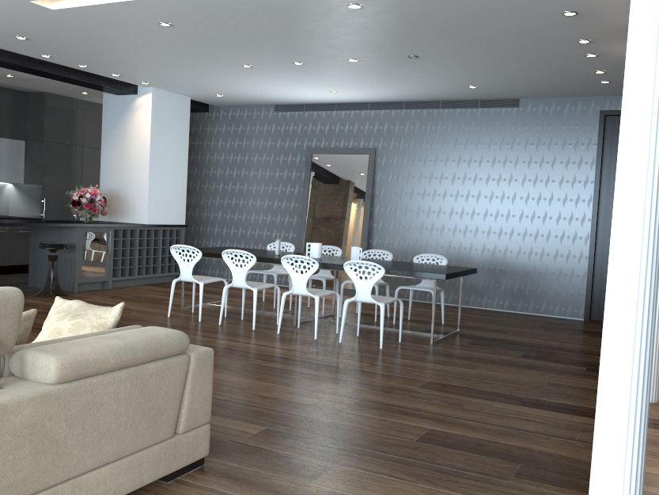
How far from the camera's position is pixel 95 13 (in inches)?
255

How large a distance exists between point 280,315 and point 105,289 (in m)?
3.85

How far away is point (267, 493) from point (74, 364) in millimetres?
1101

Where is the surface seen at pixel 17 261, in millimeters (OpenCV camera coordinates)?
(-5030, 230, 11193)

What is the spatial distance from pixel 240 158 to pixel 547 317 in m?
5.64

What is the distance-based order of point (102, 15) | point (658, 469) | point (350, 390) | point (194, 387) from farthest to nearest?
point (102, 15)
point (350, 390)
point (658, 469)
point (194, 387)

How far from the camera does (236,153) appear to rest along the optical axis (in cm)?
1198

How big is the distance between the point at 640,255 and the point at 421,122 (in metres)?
8.18

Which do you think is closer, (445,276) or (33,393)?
(33,393)

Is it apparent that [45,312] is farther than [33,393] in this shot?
Yes

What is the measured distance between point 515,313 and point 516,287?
1.17 ft

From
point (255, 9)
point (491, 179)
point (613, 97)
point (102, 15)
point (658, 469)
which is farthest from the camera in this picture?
point (491, 179)

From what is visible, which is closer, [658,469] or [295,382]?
[658,469]

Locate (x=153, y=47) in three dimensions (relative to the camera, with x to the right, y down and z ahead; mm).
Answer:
(-1951, -2223, 7744)

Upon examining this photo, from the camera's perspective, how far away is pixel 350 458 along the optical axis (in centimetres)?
369

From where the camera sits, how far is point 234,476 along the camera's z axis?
3344 millimetres

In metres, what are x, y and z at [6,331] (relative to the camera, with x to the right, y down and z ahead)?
(-1.19, 0.31, 2.56)

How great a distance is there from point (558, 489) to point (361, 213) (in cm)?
764

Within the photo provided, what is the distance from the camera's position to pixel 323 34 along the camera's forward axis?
6833 mm

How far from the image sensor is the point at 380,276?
6.69 m

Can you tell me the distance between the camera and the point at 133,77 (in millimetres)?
9700

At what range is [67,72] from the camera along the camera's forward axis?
9.35m

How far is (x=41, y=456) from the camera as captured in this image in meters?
2.51
